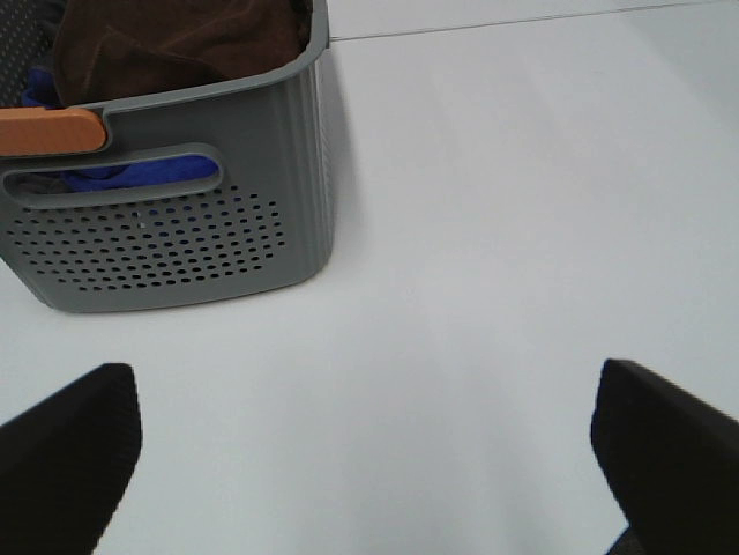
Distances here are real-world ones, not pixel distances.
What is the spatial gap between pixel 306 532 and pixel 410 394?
0.107 metres

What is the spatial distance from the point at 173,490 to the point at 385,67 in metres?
0.488

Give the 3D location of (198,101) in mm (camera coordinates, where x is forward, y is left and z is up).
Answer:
(298, 88, 79)

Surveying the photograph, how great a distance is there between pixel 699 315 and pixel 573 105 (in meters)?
0.262

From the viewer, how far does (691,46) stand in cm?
65.5

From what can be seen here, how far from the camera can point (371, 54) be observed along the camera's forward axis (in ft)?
2.206

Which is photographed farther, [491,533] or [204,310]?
[204,310]

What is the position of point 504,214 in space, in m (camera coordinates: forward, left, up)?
(0.496, -0.119, 0.033)

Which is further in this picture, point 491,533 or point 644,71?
point 644,71

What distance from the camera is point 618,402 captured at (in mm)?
112

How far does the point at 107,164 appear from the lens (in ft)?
1.033

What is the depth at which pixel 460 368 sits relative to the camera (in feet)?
1.314

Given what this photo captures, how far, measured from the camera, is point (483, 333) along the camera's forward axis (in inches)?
16.48

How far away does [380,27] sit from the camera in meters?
0.714

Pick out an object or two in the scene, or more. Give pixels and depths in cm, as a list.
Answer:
- orange handle (52, 130): 29.1 cm
- blue cloth (128, 176): 33.9 cm
- maroon towel (174, 39): 50.4 cm
- grey perforated basket (174, 231): 37.1 cm

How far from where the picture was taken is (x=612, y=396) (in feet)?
0.373

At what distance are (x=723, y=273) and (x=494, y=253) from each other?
0.173 m

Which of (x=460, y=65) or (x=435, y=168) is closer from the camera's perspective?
(x=435, y=168)
